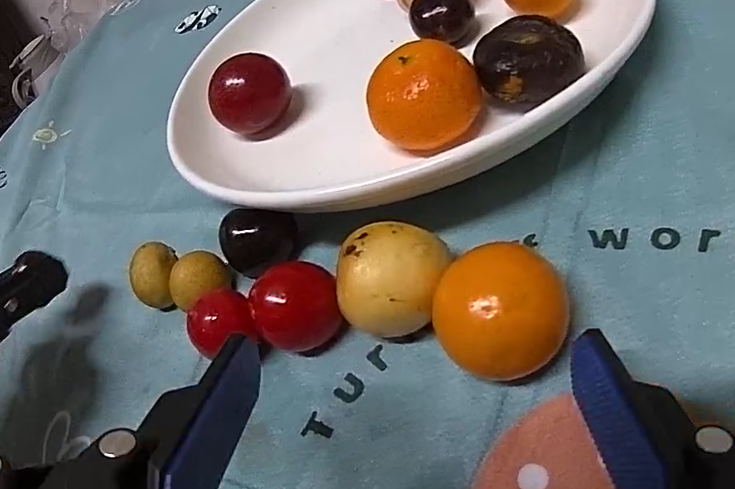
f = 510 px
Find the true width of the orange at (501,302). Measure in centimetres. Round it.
I'd estimate 4 cm.
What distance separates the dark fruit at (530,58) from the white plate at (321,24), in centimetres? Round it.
That's roughly 18 cm.
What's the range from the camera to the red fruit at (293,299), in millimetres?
161 mm.
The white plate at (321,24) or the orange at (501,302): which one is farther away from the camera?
The white plate is farther.
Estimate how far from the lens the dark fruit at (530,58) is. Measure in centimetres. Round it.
18 cm, roughly.
